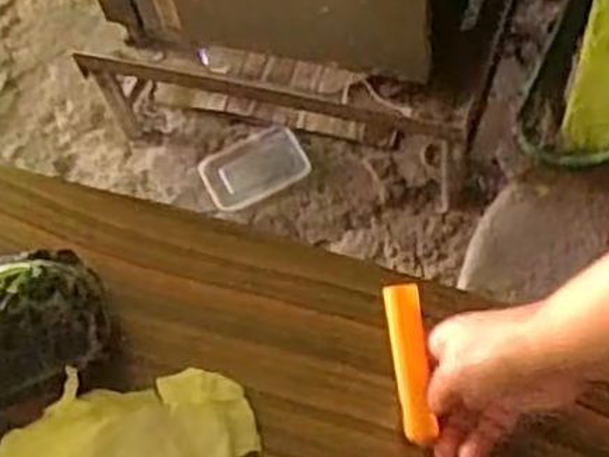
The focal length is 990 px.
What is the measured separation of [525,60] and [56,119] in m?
0.877

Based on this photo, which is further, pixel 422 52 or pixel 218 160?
pixel 218 160

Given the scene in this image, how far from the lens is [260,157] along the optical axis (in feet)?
5.581

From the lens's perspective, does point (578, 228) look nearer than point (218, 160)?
Yes

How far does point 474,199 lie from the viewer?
1.630 m

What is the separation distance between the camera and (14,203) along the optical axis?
71.6cm

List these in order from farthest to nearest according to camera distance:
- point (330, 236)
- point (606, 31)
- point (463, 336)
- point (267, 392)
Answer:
point (330, 236), point (606, 31), point (267, 392), point (463, 336)

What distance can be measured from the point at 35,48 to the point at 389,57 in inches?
28.87

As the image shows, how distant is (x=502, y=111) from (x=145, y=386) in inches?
51.10

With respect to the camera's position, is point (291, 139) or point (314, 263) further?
point (291, 139)

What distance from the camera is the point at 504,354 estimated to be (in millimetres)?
517

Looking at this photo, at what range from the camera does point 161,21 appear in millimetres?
1595

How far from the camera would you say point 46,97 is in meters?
1.850

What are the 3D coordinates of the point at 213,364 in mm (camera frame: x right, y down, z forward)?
(-61, 90, 656)

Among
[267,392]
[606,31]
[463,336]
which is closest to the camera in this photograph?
[463,336]

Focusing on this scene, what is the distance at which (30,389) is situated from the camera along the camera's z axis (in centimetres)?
60.7

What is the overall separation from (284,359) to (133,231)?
145 mm

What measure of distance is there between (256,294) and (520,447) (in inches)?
8.01

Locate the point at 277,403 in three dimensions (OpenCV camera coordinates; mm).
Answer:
(-18, 113, 639)

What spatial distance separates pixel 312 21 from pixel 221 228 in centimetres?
87.3

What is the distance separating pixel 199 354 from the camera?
66.1cm

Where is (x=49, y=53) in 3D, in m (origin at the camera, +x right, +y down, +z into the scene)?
(-0.479, -0.328, 1.875)

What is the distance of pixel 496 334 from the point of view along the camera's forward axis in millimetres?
535
